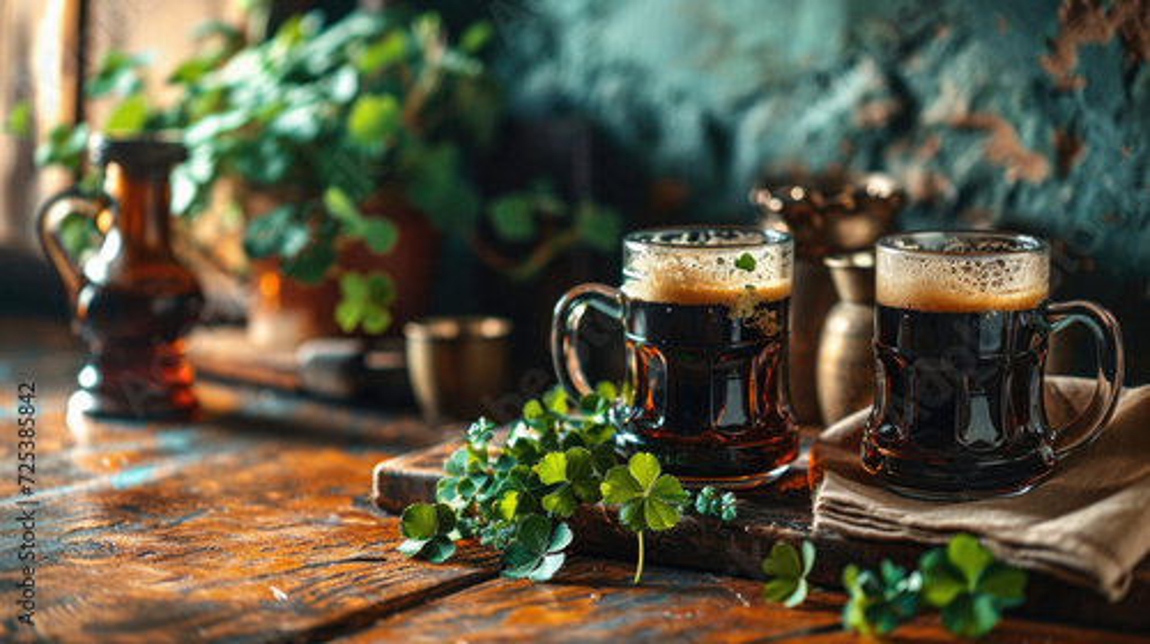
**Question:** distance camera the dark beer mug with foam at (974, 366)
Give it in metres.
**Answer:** 1.03 meters.

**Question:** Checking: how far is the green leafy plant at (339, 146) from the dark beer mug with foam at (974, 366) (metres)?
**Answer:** 0.56 meters.

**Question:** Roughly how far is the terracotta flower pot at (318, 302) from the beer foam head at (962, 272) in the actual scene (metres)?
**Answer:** 0.59 meters.

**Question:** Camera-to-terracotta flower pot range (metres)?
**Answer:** 1.46 meters.

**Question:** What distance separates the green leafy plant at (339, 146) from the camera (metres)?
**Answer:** 1.41 meters.

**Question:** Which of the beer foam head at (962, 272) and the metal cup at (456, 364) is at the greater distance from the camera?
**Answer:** The metal cup.

